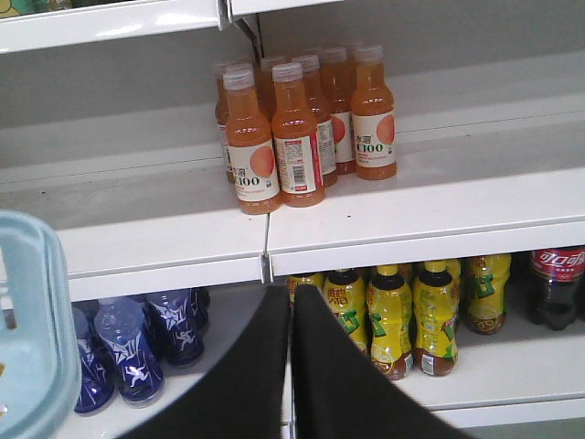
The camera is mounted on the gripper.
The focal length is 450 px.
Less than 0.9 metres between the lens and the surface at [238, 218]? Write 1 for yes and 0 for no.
1

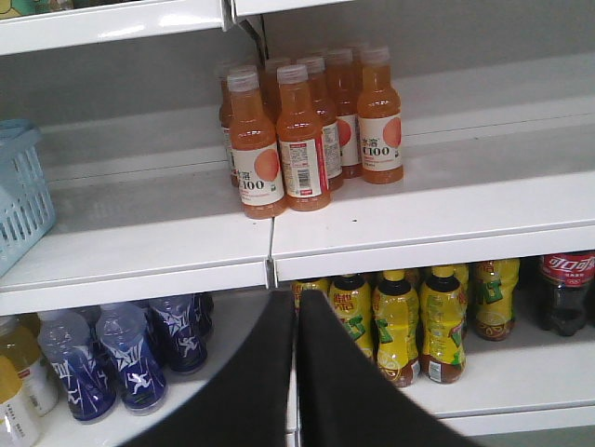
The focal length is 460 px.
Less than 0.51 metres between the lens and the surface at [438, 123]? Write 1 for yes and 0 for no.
0

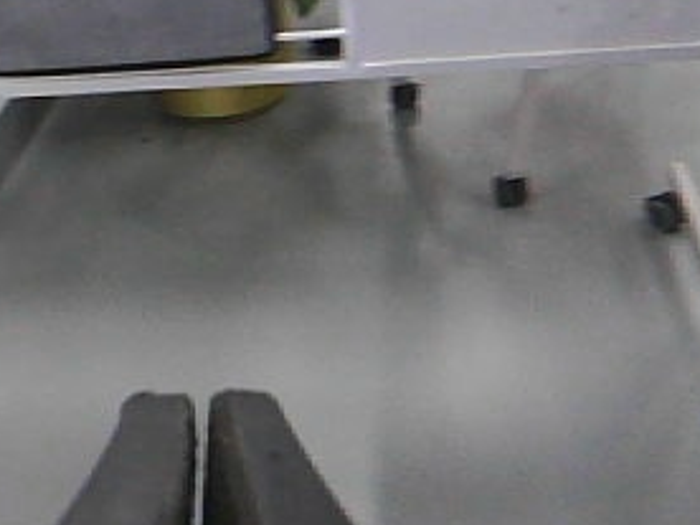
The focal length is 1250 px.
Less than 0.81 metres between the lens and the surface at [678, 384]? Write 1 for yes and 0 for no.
0

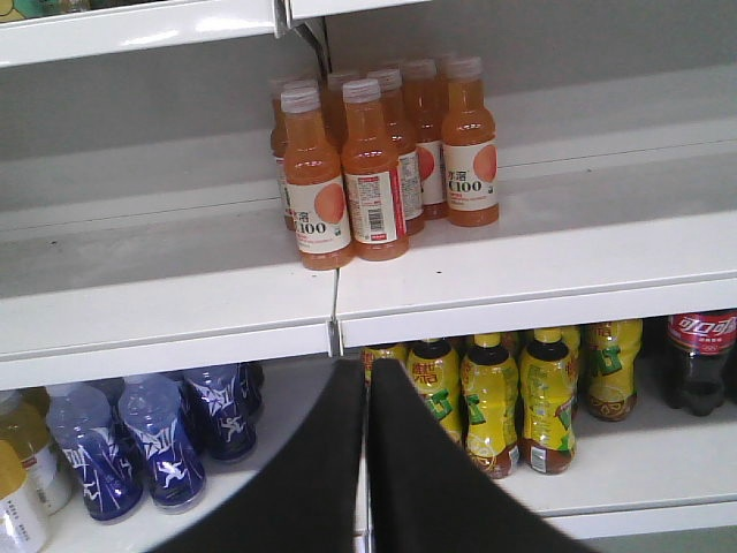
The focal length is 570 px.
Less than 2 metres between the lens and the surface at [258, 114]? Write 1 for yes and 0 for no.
1

